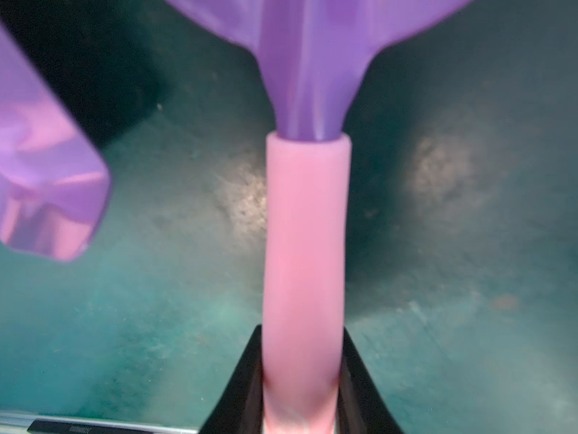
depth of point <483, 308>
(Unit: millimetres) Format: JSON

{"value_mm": 88}

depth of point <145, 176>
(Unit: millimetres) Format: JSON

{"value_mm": 76}

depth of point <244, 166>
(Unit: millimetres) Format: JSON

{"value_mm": 70}

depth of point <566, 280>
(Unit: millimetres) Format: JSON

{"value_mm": 75}

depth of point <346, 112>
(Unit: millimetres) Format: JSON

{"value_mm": 58}

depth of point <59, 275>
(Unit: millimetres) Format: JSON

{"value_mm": 116}

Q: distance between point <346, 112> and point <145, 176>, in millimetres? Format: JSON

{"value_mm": 63}

